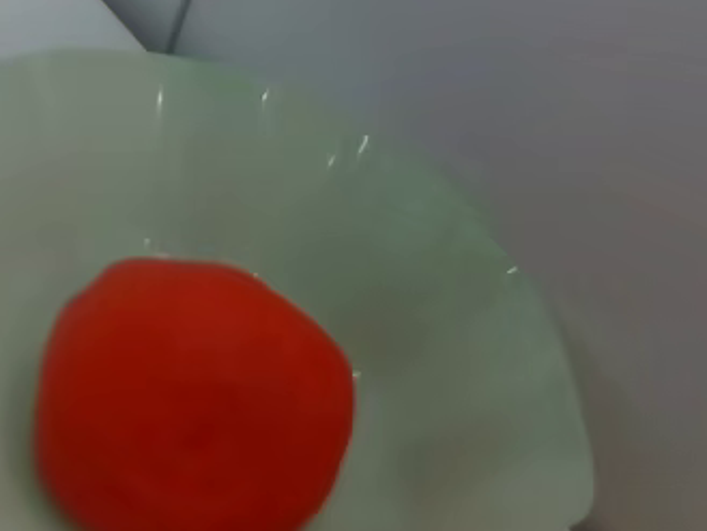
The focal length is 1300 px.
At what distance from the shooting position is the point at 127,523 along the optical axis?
328 millimetres

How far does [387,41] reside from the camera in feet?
1.424

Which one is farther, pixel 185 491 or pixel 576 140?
pixel 576 140

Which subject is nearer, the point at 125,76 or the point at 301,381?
the point at 301,381

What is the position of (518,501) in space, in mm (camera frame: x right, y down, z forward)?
(47, 67, 369)

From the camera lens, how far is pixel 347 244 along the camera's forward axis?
0.425 metres

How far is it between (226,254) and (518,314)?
0.321 ft

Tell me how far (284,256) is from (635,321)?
0.115 meters

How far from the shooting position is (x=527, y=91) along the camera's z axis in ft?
1.317

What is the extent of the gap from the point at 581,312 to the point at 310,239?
0.298 ft

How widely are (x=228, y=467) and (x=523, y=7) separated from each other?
16.7 centimetres

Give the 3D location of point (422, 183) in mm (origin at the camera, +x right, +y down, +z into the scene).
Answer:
(22, -27, 423)

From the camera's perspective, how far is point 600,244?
398 millimetres

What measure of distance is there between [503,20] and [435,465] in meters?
0.138

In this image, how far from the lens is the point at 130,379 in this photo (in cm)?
32.0

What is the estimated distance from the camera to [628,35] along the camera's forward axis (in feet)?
1.219

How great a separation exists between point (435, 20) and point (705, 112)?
9.8 cm

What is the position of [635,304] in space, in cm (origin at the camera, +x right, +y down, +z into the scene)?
(8.6, 1.2, 39.5)

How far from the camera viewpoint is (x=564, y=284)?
0.412 m

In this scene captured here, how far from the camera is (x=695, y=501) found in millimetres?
397
